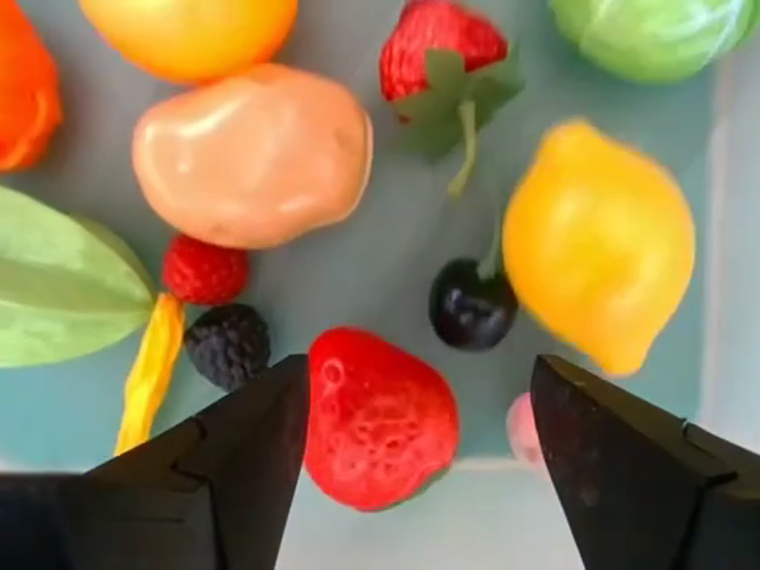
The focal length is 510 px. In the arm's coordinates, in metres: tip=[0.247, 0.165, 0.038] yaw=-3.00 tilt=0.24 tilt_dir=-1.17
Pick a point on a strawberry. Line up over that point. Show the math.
Strawberry: pixel (380, 415)
Where the gripper would land: (424, 354)
Error right in the image ~ -0.011 m
Error up in the image ~ -0.011 m
Image right, in the arm's axes = (cos(yaw), sin(yaw)) = (cos(-3.00), sin(-3.00)) = (-0.990, -0.141)
Image up, in the arm's axes = (-sin(yaw), cos(yaw)) = (0.141, -0.990)
Move = error right * image right + error up * image up = -0.011 * (-0.990, -0.141) + (-0.011) * (0.141, -0.990) = (0.009, 0.012) m
Target = tip + move = (0.247, 0.165) + (0.009, 0.012) = (0.256, 0.177) m
Distance to move = sqrt(0.009**2 + 0.012**2) = 0.015 m
Lined up before the move (within 0.02 m)? 0.015 < 0.02, so yes
